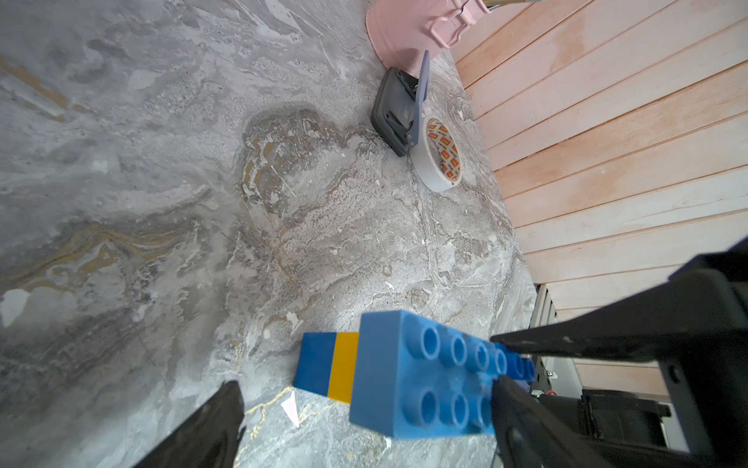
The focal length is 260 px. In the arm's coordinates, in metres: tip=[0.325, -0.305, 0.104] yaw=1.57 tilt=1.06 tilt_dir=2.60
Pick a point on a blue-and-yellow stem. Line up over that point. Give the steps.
Blue-and-yellow stem: at (324, 364)
Going straight down, the gripper lands at: (367, 387)
Offset right in the image ≈ 0.021 m (as if seen from straight overhead; perspective puts the point's pixel left of the landing spot)
Offset up in the image ≈ 0.005 m
Image right, in the arm's axes = (cos(yaw), sin(yaw)) = (cos(1.57), sin(1.57)) = (0.001, 1.000)
Image up, in the arm's axes = (-sin(yaw), cos(yaw)) = (-1.000, 0.001)
Move = offset right · image right + offset up · image up = 0.021 · (0.001, 1.000) + 0.005 · (-1.000, 0.001) = (-0.005, 0.021) m
Goal = tip + move = (0.325, -0.305) + (-0.005, 0.021) = (0.320, -0.284) m
Distance to move = √((-0.005)² + 0.021²) = 0.022 m
Lined up already (within 0.02 m)? 0.022 ≥ 0.02, so no
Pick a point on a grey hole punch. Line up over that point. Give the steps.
Grey hole punch: at (398, 109)
Going straight down, the gripper lands at: (367, 387)
Offset right in the image ≈ 0.108 m
Offset up in the image ≈ 0.248 m
Image right, in the arm's axes = (cos(yaw), sin(yaw)) = (cos(1.57), sin(1.57)) = (0.001, 1.000)
Image up, in the arm's axes = (-sin(yaw), cos(yaw)) = (-1.000, 0.001)
Move = offset right · image right + offset up · image up = 0.108 · (0.001, 1.000) + 0.248 · (-1.000, 0.001) = (-0.248, 0.108) m
Goal = tip + move = (0.325, -0.305) + (-0.248, 0.108) = (0.077, -0.197) m
Distance to move = √((-0.248)² + 0.108²) = 0.270 m
Lined up already (within 0.02 m)? 0.270 ≥ 0.02, so no
